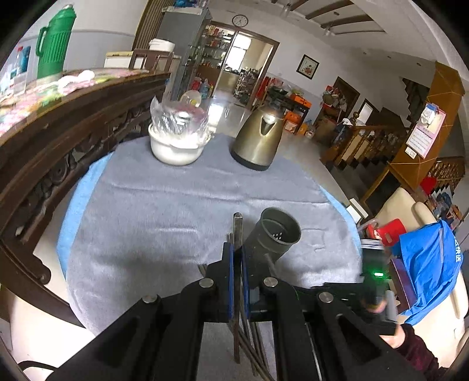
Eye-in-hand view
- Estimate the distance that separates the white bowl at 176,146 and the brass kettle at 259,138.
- 28.3 cm
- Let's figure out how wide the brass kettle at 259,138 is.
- 14.6 cm
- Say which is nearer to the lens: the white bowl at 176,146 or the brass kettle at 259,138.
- the white bowl
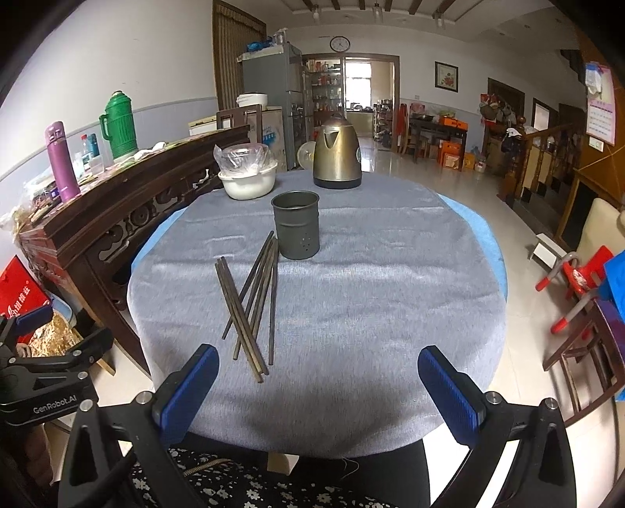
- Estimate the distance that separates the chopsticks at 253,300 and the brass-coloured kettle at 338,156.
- 49.4 cm
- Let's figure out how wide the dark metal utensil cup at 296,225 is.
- 7.2 cm
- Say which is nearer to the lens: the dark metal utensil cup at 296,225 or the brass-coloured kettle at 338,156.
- the dark metal utensil cup
